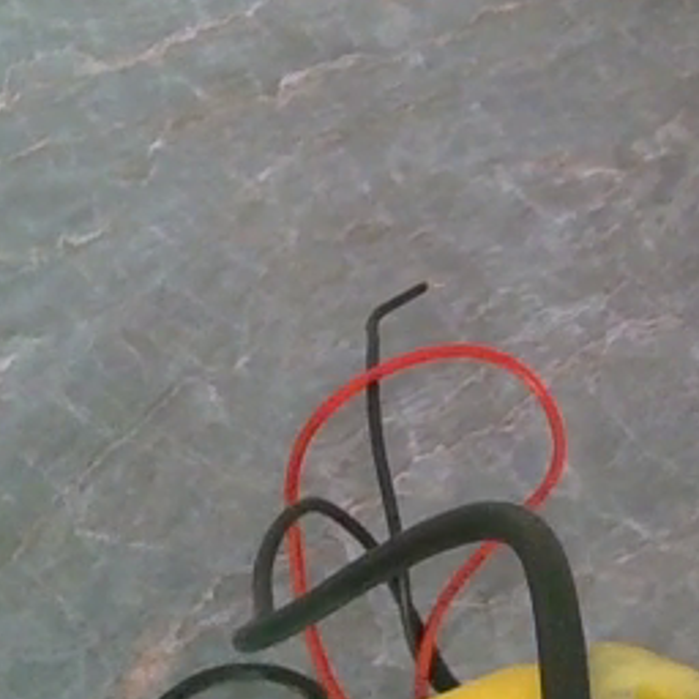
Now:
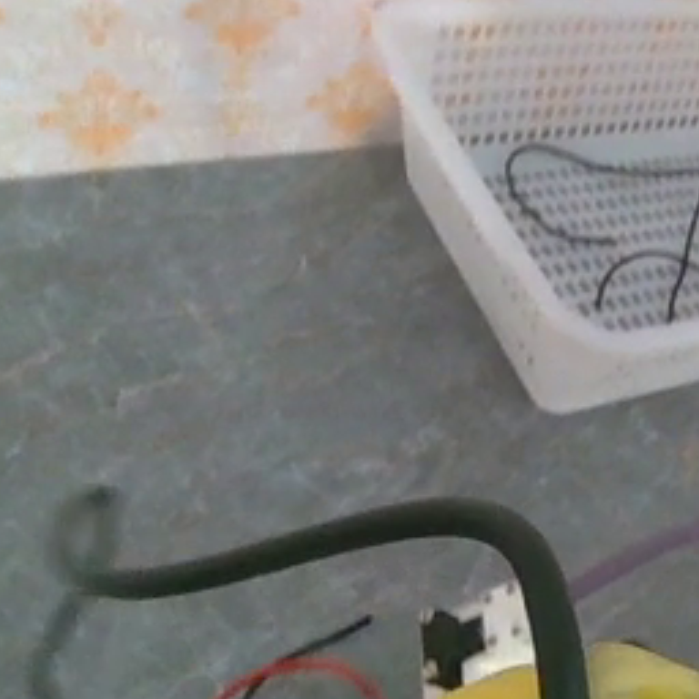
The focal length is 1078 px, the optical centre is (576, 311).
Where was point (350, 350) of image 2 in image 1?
[567, 29]
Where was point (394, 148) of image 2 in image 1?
out of view
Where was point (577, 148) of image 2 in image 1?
out of view
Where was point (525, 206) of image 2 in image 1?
out of view
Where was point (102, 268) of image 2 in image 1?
out of view
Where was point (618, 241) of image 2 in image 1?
out of view
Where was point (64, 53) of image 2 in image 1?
out of view
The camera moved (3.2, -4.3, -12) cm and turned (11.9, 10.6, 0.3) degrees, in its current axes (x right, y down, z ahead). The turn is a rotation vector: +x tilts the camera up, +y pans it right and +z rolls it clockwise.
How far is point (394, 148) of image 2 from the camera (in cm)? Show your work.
Same point in image 1: out of view, so can't triangulate
Depth ≈ 67.5 cm
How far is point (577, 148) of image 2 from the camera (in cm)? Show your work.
Same point in image 1: out of view, so can't triangulate
Depth ≈ 71.7 cm
